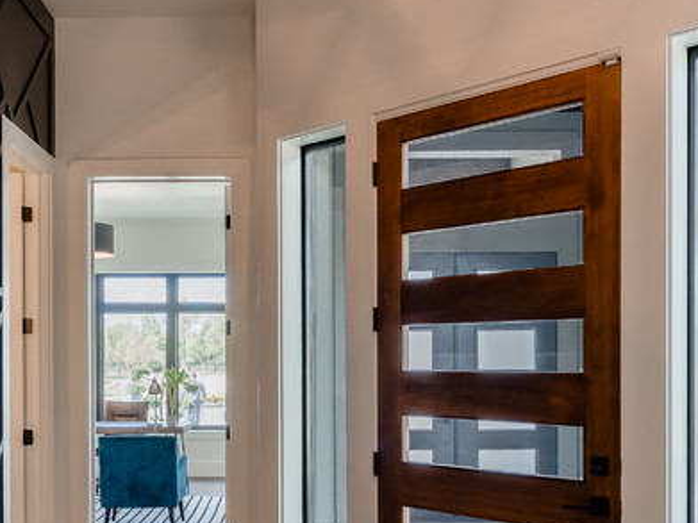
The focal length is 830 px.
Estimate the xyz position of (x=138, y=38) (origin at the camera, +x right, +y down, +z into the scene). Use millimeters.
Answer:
(-1077, -1104, 4271)

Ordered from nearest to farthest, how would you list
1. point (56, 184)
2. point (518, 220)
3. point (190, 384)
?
point (518, 220) → point (56, 184) → point (190, 384)

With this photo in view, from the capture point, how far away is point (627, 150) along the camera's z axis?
2.60 meters

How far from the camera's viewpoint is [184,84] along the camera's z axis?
4.25 m

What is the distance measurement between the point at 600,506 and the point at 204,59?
289 centimetres

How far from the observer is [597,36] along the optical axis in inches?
106

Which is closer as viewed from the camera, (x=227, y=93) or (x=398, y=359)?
(x=398, y=359)

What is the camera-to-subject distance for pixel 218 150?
421 cm

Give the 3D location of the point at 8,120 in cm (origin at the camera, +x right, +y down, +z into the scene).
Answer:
(-145, -58, 349)

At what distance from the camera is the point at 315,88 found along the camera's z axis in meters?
3.49

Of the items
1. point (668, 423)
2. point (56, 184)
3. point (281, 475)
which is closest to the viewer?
point (668, 423)

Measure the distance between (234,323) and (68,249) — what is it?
3.11 feet

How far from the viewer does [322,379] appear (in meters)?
3.46

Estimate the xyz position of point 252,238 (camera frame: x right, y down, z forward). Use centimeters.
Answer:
(-48, -10, 408)

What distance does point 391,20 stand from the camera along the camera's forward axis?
3.25 meters

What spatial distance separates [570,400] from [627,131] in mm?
830

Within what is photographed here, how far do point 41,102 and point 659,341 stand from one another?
9.90 feet

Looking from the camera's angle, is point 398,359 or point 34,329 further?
point 34,329

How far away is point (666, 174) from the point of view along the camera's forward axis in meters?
2.51

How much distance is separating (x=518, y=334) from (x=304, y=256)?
3.70 feet

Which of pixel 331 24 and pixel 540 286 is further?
pixel 331 24

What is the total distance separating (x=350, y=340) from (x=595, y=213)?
3.47ft

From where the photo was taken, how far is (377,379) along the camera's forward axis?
315 cm
